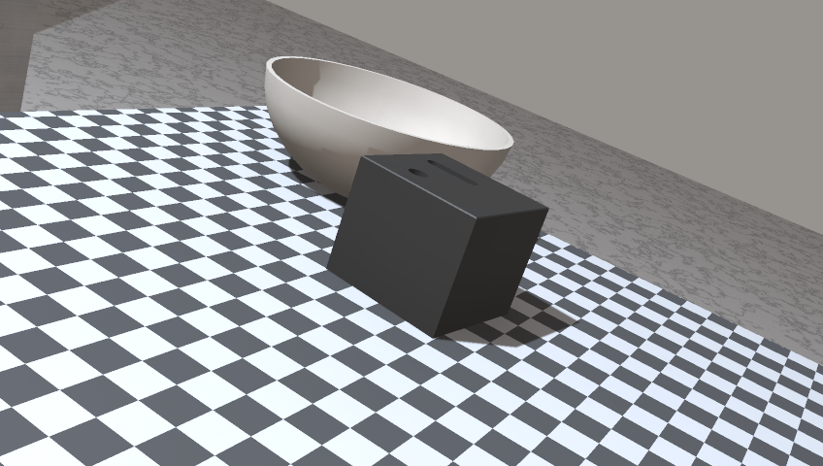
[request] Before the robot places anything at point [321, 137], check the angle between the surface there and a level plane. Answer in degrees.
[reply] 69°.
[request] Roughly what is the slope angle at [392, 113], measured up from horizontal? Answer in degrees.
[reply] 66°.
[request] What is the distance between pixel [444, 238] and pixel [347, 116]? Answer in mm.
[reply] 111 mm.
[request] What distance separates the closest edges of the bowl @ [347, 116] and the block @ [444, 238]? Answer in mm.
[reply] 20 mm.
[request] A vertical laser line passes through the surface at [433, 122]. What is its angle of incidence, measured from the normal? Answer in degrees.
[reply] 70°.
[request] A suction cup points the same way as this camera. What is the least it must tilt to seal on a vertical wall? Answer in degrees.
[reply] 19°.
